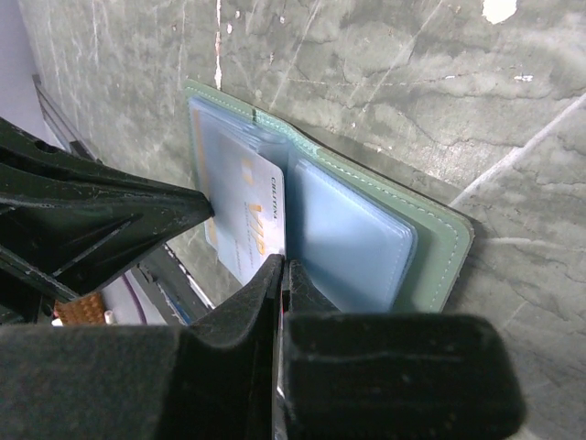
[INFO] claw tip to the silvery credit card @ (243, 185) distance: 41 millimetres
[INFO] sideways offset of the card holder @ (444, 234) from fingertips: right by 45 millimetres
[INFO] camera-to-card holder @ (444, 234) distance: 104 millimetres
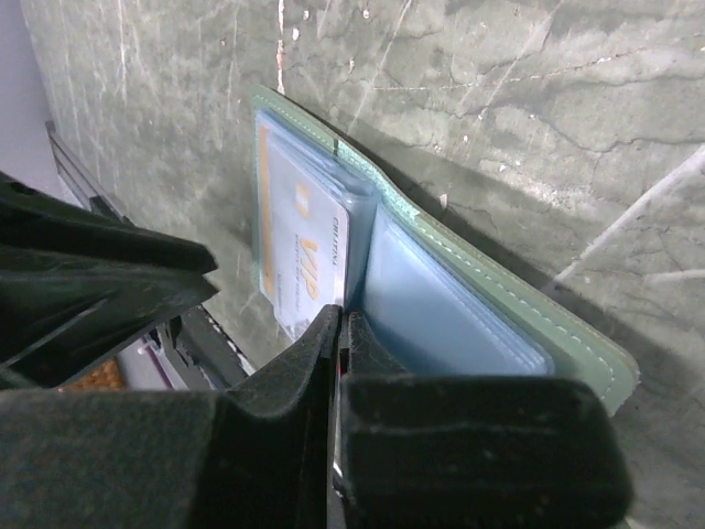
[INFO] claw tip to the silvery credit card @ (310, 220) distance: 35 millimetres
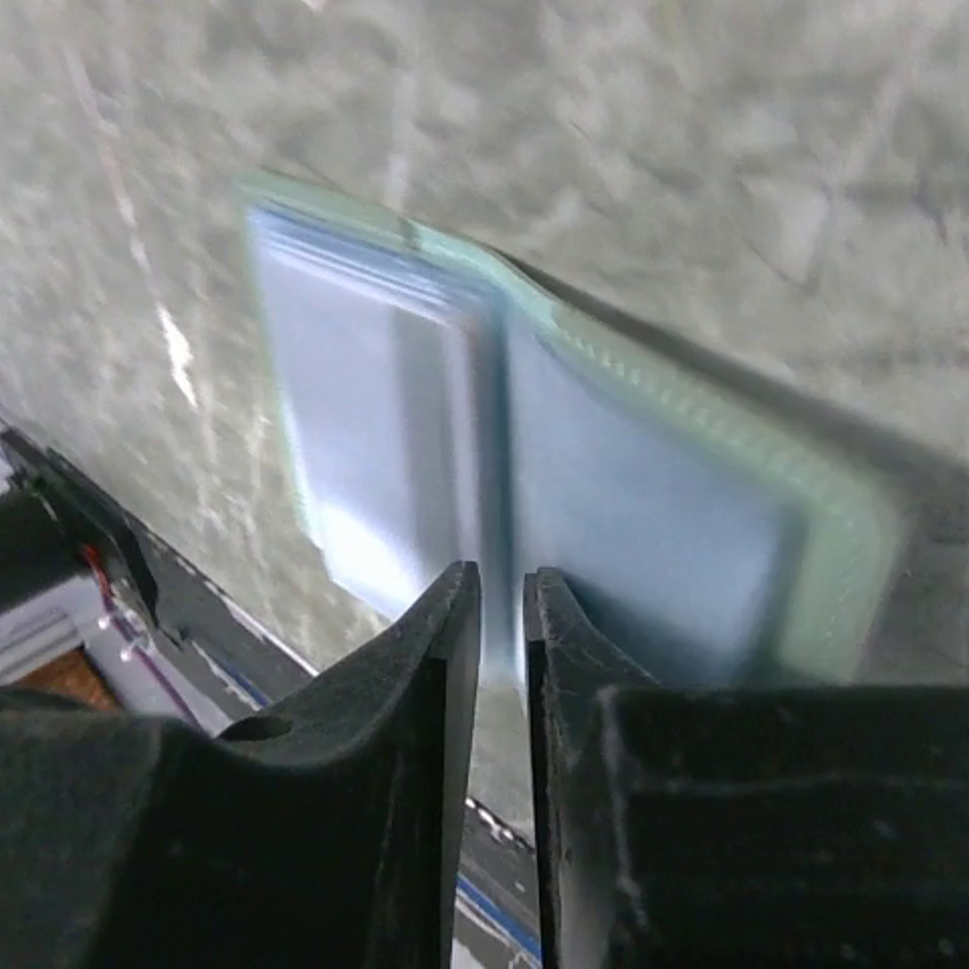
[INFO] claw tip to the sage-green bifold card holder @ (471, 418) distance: 29 millimetres
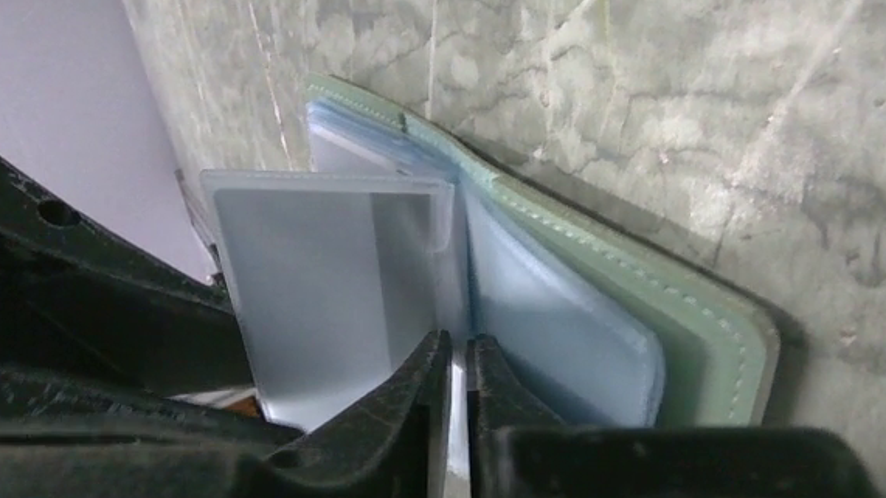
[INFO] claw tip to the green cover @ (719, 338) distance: 77 millimetres
